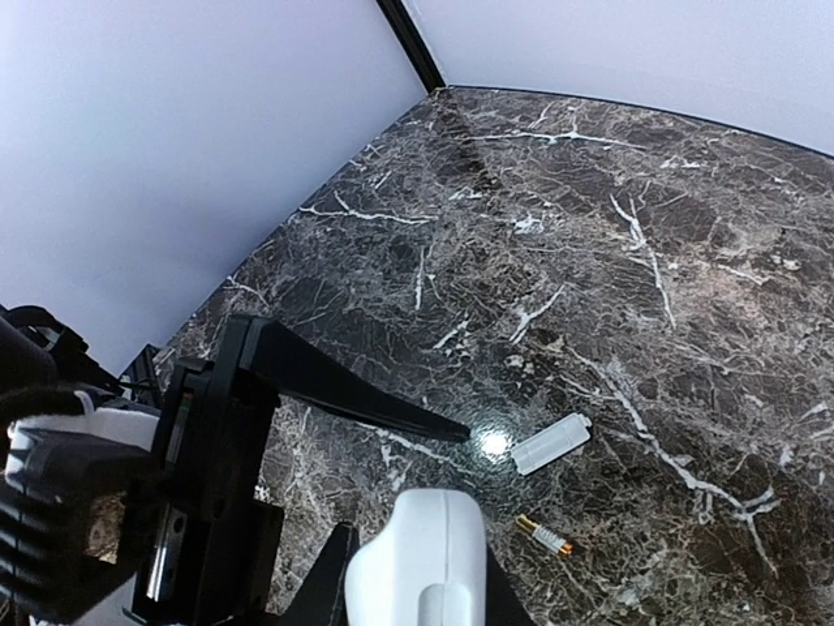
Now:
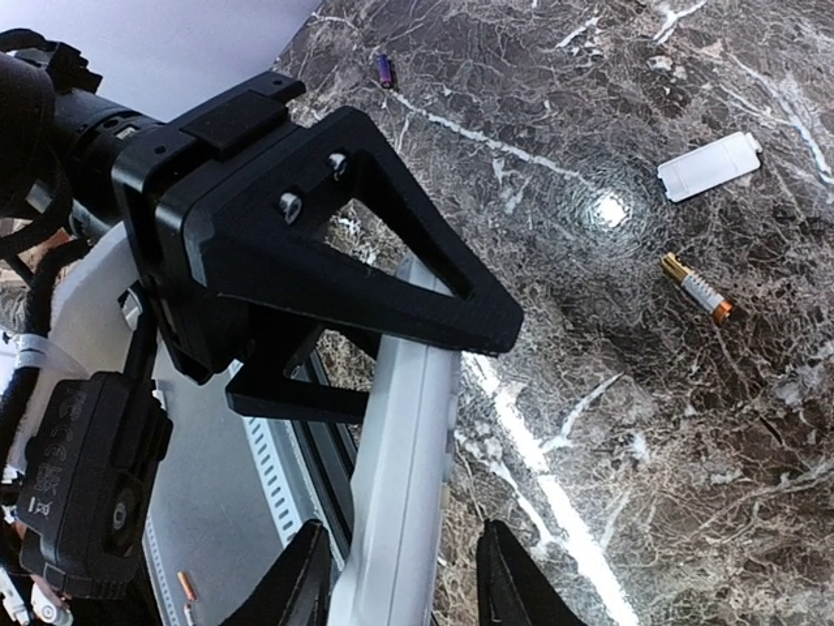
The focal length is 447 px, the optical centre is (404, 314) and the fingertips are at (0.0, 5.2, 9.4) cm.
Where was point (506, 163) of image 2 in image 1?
[392, 449]
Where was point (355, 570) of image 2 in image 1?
out of view
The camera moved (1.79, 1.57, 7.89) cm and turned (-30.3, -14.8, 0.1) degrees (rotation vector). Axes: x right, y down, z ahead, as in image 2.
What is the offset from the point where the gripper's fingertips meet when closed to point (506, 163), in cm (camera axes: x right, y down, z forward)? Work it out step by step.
Same point in image 1: (392, 449)
Lens distortion: too large to triangulate
Estimated depth: about 27.9 cm
Right of the camera: about 6.7 cm
Down from the camera: about -9.9 cm
From the fingertips = (right, down, depth) - fingertips = (6.7, -9.9, 27.9) - (0.0, 5.2, 9.4) = (6.7, -15.1, 18.5) cm
Would the fingertips close on that exact spot? no
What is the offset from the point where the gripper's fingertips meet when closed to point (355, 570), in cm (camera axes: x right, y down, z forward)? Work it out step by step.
Same point in image 1: out of view, so can't triangulate
Estimated depth: about 8.0 cm
Right of the camera: about -1.0 cm
Down from the camera: about 5.2 cm
From the fingertips = (right, down, depth) - fingertips = (-1.0, 5.2, 8.0) - (0.0, 5.2, 9.4) = (-1.0, 0.0, -1.4) cm
Would the fingertips close on that exact spot? yes
